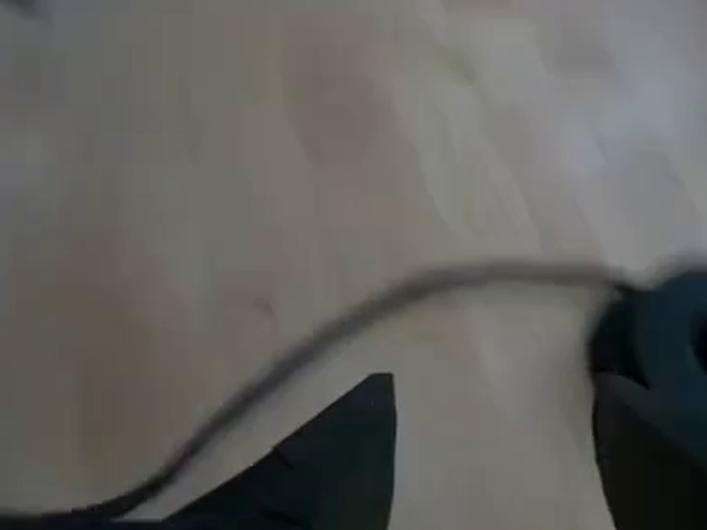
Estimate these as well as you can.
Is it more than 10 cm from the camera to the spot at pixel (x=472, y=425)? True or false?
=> true
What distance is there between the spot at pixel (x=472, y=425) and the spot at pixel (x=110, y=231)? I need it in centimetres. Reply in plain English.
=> distance from the spot at pixel (x=472, y=425) to the spot at pixel (x=110, y=231) is roughly 13.7 cm
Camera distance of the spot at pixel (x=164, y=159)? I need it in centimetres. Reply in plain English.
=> Looking through the camera, the spot at pixel (x=164, y=159) is about 23.5 cm away.
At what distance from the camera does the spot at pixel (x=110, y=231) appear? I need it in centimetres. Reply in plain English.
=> The spot at pixel (x=110, y=231) appears at a camera distance of 21.8 cm.
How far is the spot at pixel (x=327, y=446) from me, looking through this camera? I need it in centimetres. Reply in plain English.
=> From the viewpoint of this photo, the spot at pixel (x=327, y=446) is 7.6 cm away.
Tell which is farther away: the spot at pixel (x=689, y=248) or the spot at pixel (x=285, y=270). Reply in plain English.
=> When the spot at pixel (x=689, y=248) and the spot at pixel (x=285, y=270) are compared by camera distance, the farther is the spot at pixel (x=689, y=248).
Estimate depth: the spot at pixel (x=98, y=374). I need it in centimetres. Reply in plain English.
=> Looking through the camera, the spot at pixel (x=98, y=374) is about 19.4 cm away.
